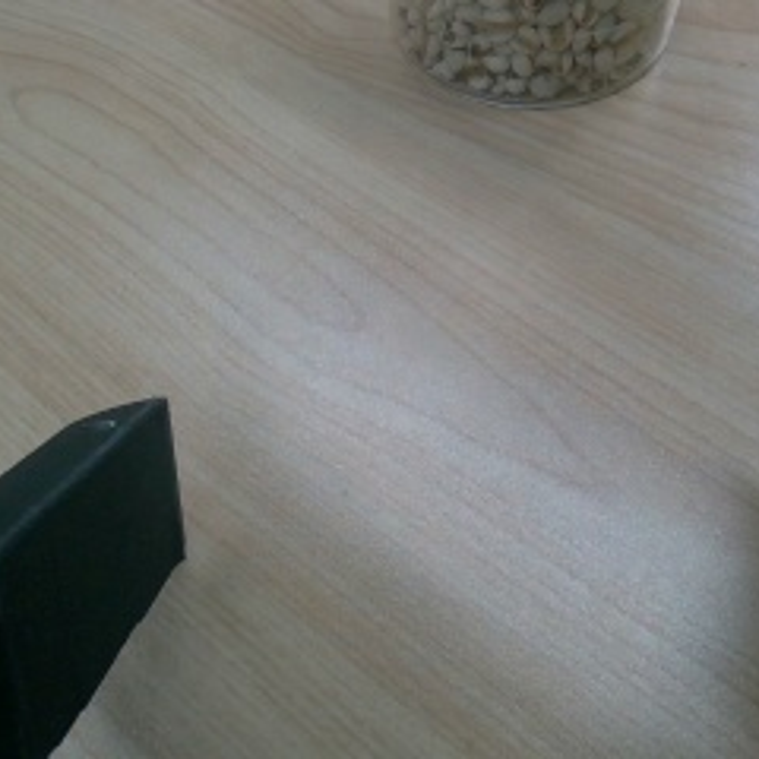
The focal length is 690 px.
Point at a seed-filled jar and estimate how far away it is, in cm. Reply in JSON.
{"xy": [542, 49], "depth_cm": 18.2}
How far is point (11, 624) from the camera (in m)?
0.06
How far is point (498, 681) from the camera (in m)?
0.12
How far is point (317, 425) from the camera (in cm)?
14.9
